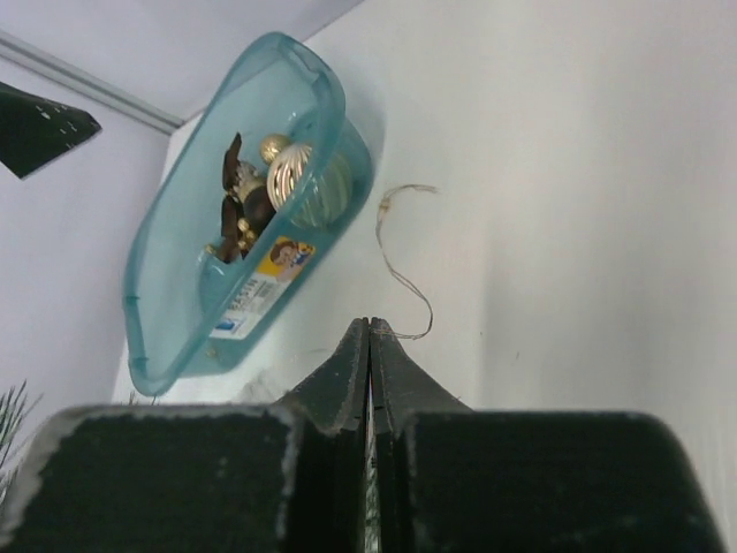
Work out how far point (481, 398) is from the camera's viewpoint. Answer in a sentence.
Seen from the camera, point (481, 398) lies at a depth of 28.8 centimetres.

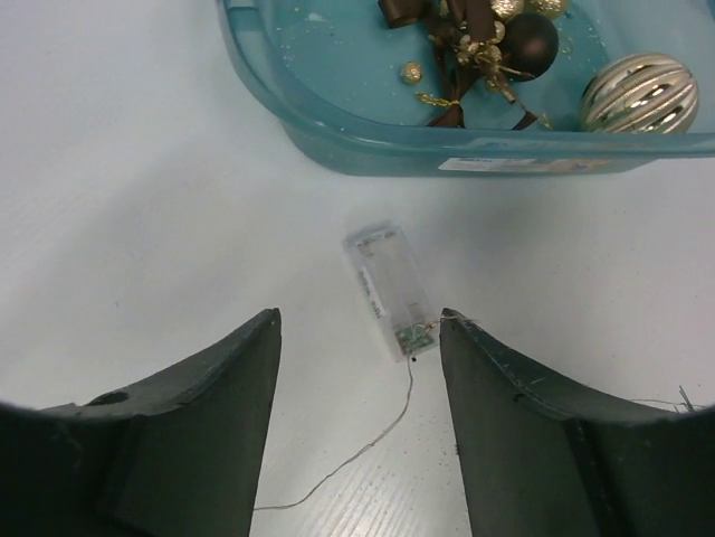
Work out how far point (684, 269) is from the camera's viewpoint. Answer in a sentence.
Seen from the camera, point (684, 269) lies at a depth of 34.1 centimetres.

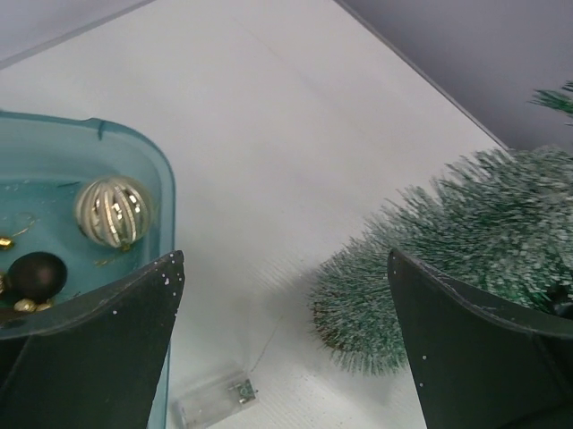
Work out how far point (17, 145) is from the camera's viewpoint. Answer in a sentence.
Seen from the camera, point (17, 145) lies at a depth of 35.1 centimetres.

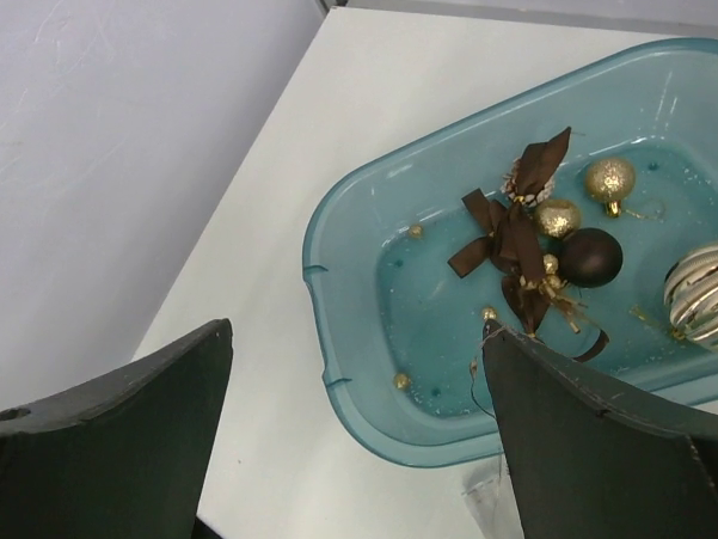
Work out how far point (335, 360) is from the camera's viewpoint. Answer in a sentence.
Seen from the camera, point (335, 360) lies at a depth of 35.8 centimetres.

